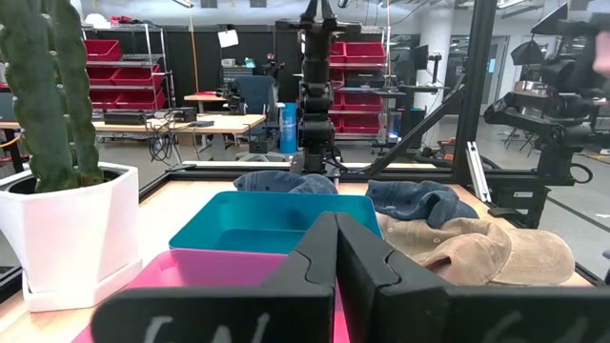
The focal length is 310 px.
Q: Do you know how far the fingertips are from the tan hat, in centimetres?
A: 29.1 centimeters in a straight line.
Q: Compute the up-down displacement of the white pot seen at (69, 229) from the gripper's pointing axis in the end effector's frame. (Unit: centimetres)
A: About 11.3 centimeters down.
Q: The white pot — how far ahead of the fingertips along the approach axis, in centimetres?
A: Approximately 19.3 centimeters.
